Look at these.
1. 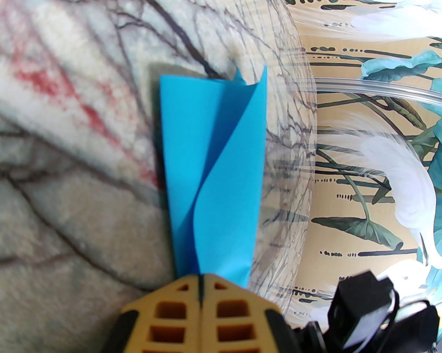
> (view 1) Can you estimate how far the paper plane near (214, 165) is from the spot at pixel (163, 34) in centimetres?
5.4 centimetres
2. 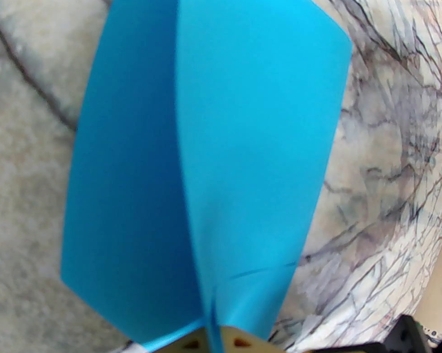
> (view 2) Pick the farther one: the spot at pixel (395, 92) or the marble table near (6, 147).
The spot at pixel (395, 92)
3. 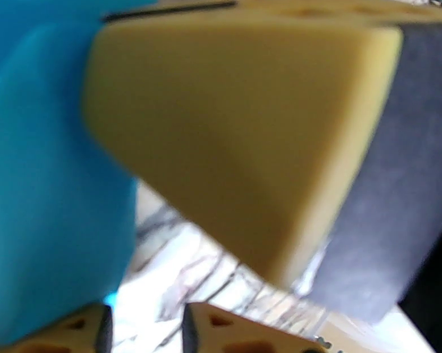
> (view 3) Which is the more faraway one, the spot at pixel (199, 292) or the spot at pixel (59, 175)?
The spot at pixel (199, 292)
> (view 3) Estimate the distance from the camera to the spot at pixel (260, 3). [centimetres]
5.1 centimetres
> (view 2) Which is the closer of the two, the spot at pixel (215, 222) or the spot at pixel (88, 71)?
The spot at pixel (88, 71)
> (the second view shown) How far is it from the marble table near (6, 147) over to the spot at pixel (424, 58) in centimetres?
27.8 centimetres
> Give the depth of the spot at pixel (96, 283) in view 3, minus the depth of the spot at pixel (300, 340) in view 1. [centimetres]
-6.0 centimetres
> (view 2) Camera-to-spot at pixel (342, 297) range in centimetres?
17.9 centimetres
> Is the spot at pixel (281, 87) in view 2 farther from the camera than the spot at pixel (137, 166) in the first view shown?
Yes
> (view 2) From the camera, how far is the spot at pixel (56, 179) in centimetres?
6.4 centimetres
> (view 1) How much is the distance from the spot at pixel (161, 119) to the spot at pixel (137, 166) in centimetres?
1.9 centimetres
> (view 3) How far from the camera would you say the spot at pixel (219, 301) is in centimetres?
15.6 centimetres
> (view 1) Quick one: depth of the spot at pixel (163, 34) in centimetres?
7.3 centimetres
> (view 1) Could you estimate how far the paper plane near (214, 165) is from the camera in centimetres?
8.9 centimetres
